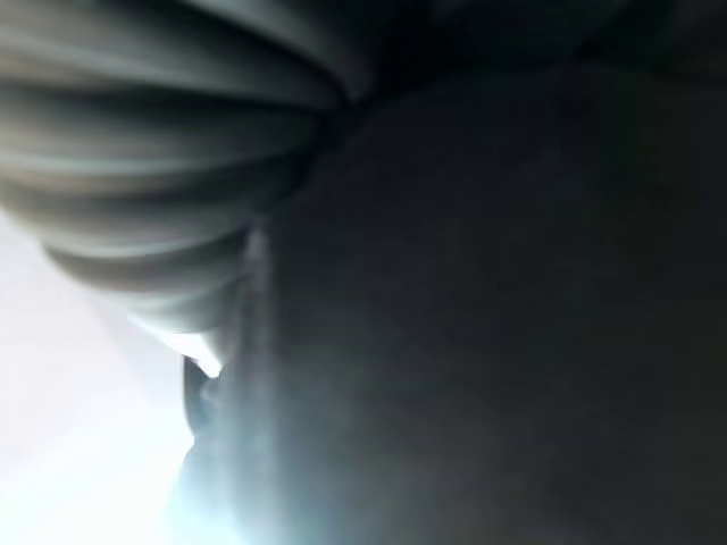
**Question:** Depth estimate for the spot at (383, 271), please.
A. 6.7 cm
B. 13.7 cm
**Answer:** A

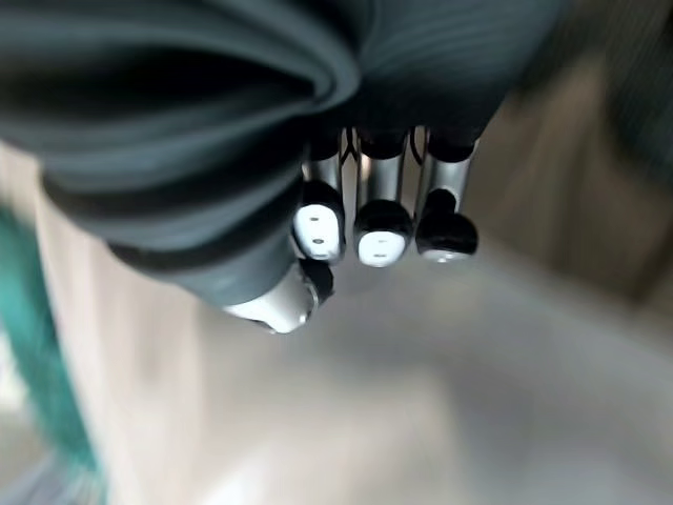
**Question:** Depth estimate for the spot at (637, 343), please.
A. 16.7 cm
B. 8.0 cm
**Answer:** A

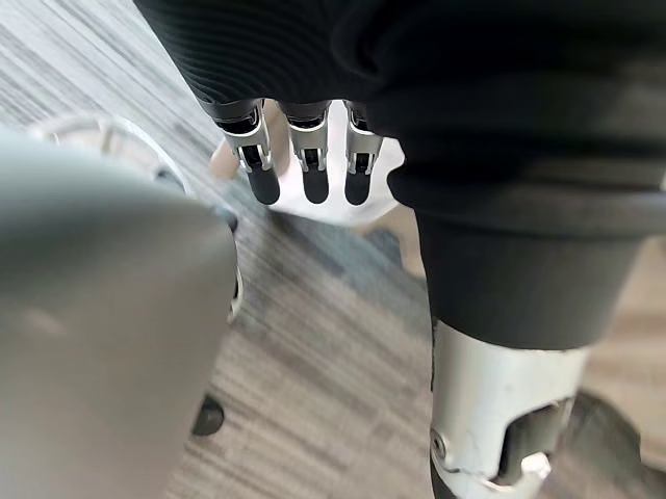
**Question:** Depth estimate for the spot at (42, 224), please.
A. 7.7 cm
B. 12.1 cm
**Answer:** B

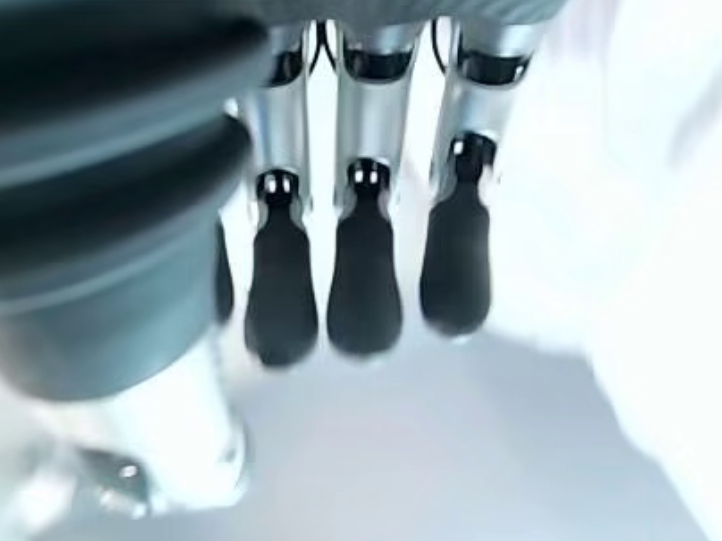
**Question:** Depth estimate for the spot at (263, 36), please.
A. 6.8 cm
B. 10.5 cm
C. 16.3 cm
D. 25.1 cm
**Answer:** A

